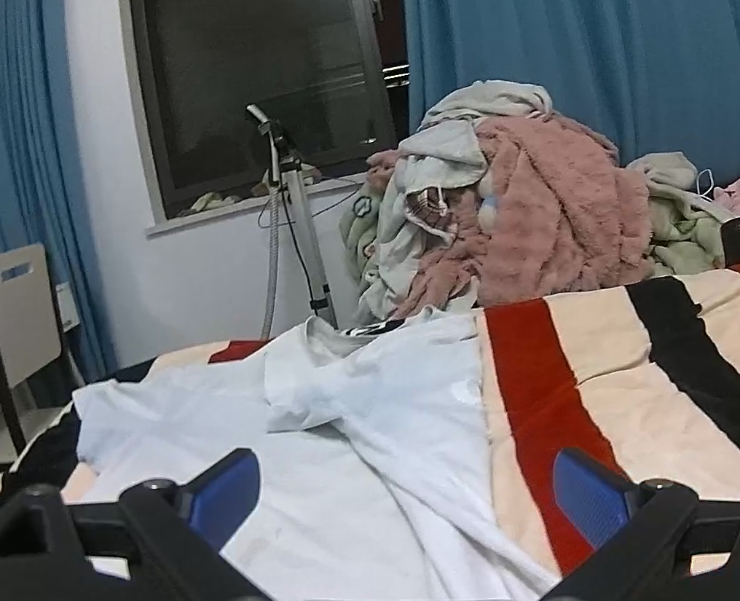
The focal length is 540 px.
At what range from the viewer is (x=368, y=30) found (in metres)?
1.807

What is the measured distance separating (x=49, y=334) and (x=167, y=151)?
2.811 feet

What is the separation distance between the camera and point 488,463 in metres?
0.420

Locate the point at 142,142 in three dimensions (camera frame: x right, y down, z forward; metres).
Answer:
(-0.861, -0.598, 1.854)

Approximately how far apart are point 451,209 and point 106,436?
3.278ft

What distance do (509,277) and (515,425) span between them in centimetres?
73.7

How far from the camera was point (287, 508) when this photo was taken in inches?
16.68

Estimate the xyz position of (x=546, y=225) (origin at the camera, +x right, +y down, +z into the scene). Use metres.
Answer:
(0.401, -0.175, 1.186)

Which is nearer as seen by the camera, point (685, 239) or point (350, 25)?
point (685, 239)

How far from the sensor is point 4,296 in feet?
3.987

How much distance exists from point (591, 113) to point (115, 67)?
1.748 meters

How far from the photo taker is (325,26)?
1814 millimetres

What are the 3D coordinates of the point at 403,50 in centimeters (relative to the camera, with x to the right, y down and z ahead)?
(10.9, -91.6, 183.4)

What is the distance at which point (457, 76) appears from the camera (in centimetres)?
167.3

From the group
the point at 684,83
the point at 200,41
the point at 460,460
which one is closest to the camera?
the point at 460,460

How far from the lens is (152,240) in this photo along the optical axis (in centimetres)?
192.3

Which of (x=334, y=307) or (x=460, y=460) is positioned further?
(x=334, y=307)

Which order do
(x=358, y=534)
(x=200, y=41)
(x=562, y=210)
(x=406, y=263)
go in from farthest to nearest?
(x=200, y=41), (x=406, y=263), (x=562, y=210), (x=358, y=534)

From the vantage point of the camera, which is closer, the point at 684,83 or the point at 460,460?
the point at 460,460

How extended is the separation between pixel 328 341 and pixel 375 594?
45.2 cm

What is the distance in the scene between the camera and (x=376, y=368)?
0.639m

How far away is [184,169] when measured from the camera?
6.384 ft

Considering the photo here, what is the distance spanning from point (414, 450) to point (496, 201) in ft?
3.036
